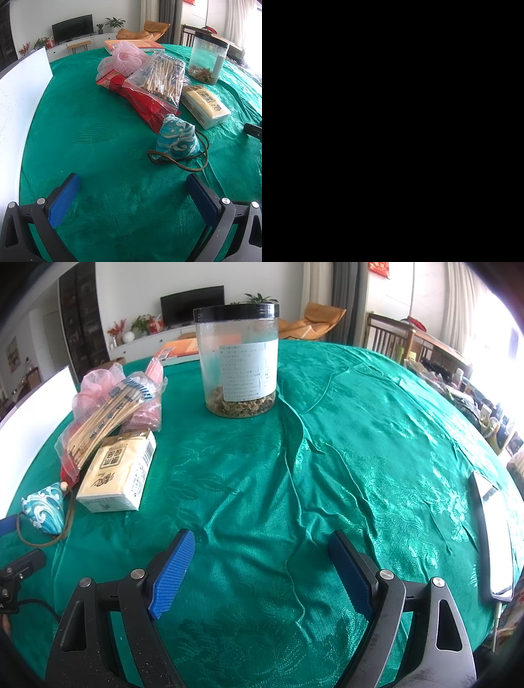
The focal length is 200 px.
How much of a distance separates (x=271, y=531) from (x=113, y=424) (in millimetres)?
178

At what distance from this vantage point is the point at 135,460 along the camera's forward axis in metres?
0.136

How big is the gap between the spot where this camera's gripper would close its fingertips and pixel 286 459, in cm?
6.6

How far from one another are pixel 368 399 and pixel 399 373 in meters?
0.278

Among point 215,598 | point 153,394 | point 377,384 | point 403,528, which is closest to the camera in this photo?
point 215,598

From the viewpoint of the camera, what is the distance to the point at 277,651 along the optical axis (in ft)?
0.249

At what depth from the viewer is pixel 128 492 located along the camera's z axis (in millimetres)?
119

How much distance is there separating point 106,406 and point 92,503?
0.377 feet

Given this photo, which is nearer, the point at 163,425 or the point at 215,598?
the point at 215,598

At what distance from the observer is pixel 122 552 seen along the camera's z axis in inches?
4.30

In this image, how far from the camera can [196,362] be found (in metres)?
0.350

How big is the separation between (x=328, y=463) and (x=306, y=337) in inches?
73.49

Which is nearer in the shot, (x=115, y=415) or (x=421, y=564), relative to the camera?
(x=421, y=564)

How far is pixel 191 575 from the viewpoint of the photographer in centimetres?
10.4

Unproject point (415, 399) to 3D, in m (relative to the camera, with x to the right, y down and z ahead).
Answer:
(0.288, -0.147, 0.269)

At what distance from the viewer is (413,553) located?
0.105m

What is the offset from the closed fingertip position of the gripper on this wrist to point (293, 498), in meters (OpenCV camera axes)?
(0.022, -0.023, 0.009)

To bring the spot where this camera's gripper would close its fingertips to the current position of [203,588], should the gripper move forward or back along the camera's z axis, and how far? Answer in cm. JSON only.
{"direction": "back", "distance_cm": 3.0}

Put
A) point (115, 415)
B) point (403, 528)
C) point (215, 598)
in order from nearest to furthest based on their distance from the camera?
1. point (215, 598)
2. point (403, 528)
3. point (115, 415)

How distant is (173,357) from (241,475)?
1.187ft

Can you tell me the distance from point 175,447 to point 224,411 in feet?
0.208

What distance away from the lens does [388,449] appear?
0.577 feet

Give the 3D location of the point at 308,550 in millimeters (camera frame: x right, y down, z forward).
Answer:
(30, 43, 114)

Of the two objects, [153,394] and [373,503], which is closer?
[373,503]

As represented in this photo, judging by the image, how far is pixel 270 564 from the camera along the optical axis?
10.9 centimetres

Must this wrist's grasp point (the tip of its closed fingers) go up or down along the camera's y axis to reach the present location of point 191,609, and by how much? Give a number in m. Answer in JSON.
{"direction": "down", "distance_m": 0.035}

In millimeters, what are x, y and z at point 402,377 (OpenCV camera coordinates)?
(341, -242, 349)
